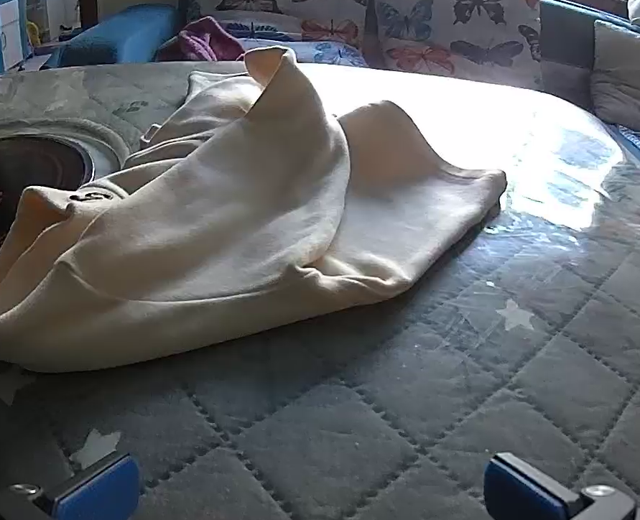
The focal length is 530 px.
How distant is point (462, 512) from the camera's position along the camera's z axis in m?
0.177

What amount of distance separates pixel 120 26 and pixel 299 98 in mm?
1330

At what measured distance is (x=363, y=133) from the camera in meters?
0.399

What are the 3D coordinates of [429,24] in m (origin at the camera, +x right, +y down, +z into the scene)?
(0.385, -0.844, 1.734)

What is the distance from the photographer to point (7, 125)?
459 mm

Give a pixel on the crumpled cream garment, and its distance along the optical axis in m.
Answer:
(240, 225), 0.307 m

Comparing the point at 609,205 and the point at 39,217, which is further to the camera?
the point at 609,205

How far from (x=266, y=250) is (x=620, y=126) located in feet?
6.233

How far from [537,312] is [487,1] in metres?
1.789

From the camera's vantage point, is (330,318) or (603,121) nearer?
(330,318)

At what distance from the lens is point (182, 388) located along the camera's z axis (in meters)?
0.225

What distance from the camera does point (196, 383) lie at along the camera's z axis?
0.228m

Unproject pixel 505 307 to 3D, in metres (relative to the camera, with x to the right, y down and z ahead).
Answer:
(0.100, 0.024, 0.277)

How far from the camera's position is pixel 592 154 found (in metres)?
0.490

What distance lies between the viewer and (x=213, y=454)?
19.7 centimetres

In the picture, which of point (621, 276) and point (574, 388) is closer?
point (574, 388)

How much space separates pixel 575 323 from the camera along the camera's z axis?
0.888 ft

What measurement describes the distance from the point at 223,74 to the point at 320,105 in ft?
0.814

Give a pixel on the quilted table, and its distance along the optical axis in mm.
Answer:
(526,405), 221 mm
